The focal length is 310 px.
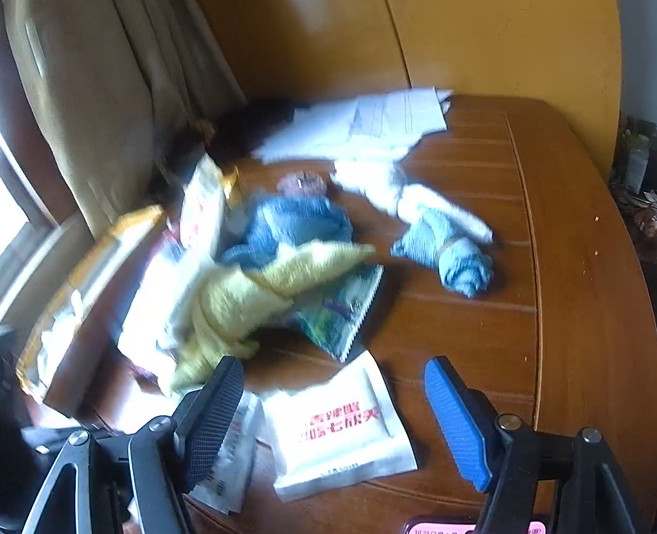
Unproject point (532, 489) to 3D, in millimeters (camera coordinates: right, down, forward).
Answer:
(44, 48, 42)

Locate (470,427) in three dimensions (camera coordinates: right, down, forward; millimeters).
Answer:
(38, 43, 69)

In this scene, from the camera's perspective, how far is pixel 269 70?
58.9 centimetres

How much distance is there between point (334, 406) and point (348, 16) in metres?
0.62

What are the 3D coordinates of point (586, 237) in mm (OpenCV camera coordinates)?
(220, -28, 193)

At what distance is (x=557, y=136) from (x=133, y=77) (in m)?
0.70

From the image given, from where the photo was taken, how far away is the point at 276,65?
576mm

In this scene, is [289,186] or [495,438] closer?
[495,438]

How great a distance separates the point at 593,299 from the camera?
158 mm

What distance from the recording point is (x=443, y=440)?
139mm

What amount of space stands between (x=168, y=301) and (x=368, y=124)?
40.2 centimetres

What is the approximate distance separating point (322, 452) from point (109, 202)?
51.4cm

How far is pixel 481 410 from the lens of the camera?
2.95 inches

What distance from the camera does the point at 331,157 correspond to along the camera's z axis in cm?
40.4

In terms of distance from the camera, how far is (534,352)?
6.02 inches

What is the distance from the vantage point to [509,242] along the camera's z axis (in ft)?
0.71

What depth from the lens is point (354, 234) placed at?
0.900 ft

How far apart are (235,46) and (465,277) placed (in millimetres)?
712

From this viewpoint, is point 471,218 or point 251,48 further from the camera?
point 251,48

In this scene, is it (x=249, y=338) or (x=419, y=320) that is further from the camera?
(x=249, y=338)

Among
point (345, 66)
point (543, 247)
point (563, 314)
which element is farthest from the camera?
point (345, 66)

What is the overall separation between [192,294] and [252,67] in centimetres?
63.9

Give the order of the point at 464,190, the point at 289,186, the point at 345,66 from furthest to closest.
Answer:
the point at 345,66, the point at 289,186, the point at 464,190
